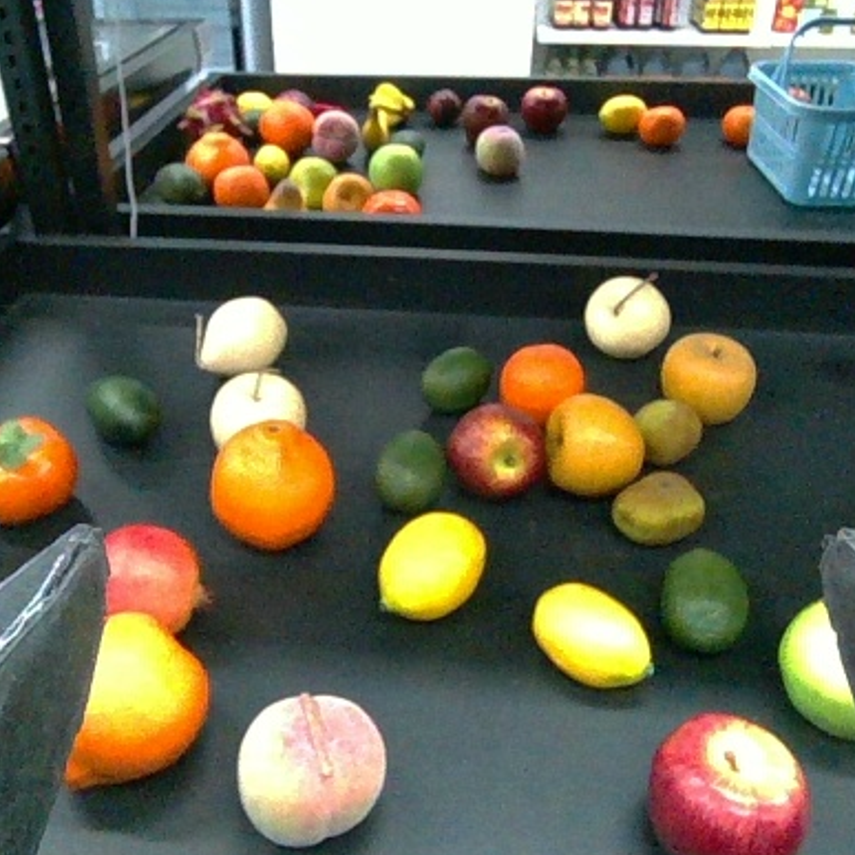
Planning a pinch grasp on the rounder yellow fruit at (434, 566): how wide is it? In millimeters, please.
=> 73 millimeters
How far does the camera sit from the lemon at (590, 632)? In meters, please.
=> 0.580 meters
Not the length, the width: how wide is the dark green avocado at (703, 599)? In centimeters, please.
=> 5.9 centimeters
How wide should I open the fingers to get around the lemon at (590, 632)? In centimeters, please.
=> 8.3 centimeters
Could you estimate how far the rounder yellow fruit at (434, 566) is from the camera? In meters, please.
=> 0.614 meters
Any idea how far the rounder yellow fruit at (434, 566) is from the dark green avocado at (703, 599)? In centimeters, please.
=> 18.4 centimeters
